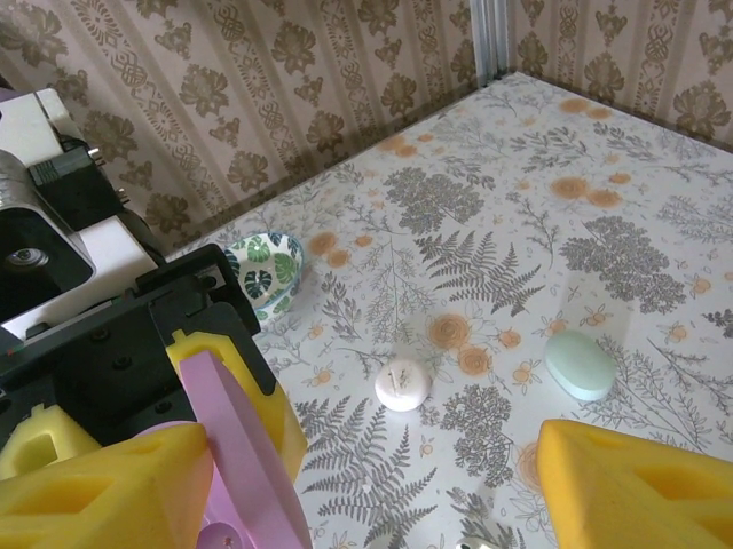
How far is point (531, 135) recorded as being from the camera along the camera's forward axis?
2.008ft

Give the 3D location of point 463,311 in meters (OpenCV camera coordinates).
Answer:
(0.093, 0.038, 0.448)

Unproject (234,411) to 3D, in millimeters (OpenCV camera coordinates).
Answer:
(-29, 29, 95)

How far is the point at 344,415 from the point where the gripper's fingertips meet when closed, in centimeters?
32.8

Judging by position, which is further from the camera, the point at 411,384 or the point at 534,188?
the point at 534,188

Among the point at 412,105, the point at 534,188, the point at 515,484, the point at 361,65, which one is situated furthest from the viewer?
the point at 412,105

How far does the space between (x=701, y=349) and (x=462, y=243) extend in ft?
0.801

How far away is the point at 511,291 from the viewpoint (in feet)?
1.473

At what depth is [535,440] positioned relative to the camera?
13.72 inches

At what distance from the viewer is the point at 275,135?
70.2 cm

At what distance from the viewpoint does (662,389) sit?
34.8 cm

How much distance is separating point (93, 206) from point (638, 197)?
1.714 feet

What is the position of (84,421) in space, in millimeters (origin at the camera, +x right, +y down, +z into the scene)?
(-95, 49, 148)

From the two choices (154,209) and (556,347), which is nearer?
(556,347)

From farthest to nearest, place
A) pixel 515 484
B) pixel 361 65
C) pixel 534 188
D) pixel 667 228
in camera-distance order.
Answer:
pixel 361 65 > pixel 534 188 > pixel 667 228 > pixel 515 484

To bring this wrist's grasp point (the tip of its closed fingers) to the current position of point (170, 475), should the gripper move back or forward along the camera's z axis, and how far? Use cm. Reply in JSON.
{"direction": "back", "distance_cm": 1.7}

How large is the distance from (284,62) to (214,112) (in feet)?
0.410

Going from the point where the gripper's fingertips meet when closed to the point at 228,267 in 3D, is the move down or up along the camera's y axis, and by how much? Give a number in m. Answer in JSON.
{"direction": "up", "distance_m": 0.038}

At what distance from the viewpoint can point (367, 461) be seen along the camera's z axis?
0.373m

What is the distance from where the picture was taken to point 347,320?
1.575 feet

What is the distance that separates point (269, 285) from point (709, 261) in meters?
0.453

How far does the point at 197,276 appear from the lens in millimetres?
173

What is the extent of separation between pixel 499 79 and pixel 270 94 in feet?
1.227

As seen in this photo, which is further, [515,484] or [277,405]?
[515,484]

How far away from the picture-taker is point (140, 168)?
25.15 inches

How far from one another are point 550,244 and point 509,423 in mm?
207

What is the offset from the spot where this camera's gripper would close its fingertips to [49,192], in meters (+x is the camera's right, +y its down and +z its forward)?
(-0.089, -0.058, 0.029)
